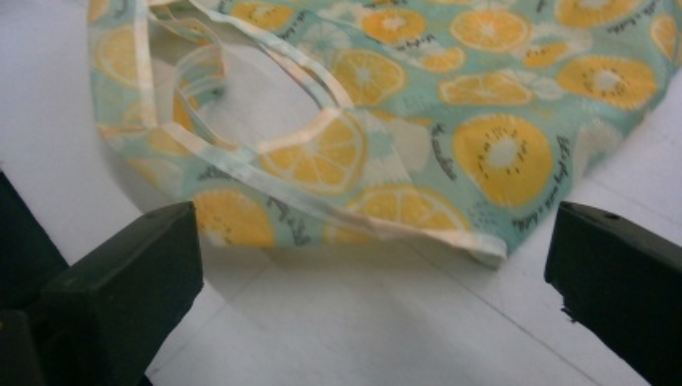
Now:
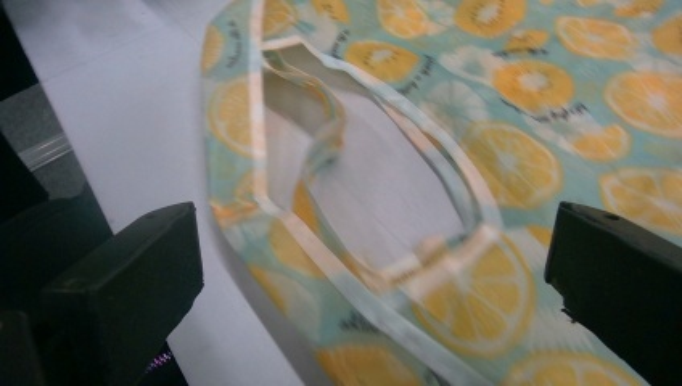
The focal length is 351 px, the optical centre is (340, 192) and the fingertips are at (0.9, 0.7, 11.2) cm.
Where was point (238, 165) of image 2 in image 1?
[125, 96]
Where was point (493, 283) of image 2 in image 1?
[336, 147]
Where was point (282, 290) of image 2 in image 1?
[154, 169]
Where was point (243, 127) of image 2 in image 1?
[130, 65]
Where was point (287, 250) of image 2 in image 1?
[161, 142]
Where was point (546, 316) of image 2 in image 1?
[375, 163]
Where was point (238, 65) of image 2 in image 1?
[125, 16]
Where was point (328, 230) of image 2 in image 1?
[201, 127]
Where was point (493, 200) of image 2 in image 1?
[351, 103]
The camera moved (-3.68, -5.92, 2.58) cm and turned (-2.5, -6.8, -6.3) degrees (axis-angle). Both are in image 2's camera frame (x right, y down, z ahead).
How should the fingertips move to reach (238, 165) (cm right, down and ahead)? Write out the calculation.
Same point in image 1: (125, 96)
Lens distortion: small
With the camera's turn undone = (125, 96) rotated by (2.5, 6.8, 6.3) degrees = (188, 66)
Parallax in y = 66 - 165 = -99 px
Pixels from centre = 66 - 192 = -126 px
Depth = (focal length * move down - pixels from centre * move ahead) / parallax = (351 * (-5.92) - (-126) * 2.58) / (-99) = (-2077.92 - (-325.08)) / (-99) = -1752.84 / (-99) = 17.7 cm
Right of the camera = (x - centre x) * depth / focal length = (238 - 340) * 17.7 / 351 = -5.1 cm
Down from the camera = (y - centre y) * depth / focal length = (165 - 192) * 17.7 / 351 = -1.4 cm
From the fingertips = (right, down, depth) - fingertips = (-5.1, -1.4, 17.7) - (0.9, 0.7, 11.2) = (-6.0, -2.1, 6.5) cm
Between the fingers? no
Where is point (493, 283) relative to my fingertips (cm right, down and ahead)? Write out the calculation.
Same point in image 1: (336, 147)
Lens distortion: small
With the camera's turn undone = (336, 147) rotated by (2.5, 6.8, 6.3) degrees = (384, 133)
Parallax in y = 133 - 283 = -150 px
Pixels from centre = 133 - 192 = -59 px
Depth = (focal length * move down - pixels from centre * move ahead) / parallax = (351 * (-5.92) - (-59) * 2.58) / (-150) = (-2077.92 - (-152.22)) / (-150) = -1925.7 / (-150) = 12.8 cm
Right of the camera = (x - centre x) * depth / focal length = (493 - 340) * 12.8 / 351 = 5.6 cm
Down from the camera = (y - centre y) * depth / focal length = (283 - 192) * 12.8 / 351 = 3.3 cm
From the fingertips = (right, down, depth) - fingertips = (5.6, 3.3, 12.8) - (0.9, 0.7, 11.2) = (4.7, 2.6, 1.6) cm
Between the fingers? no
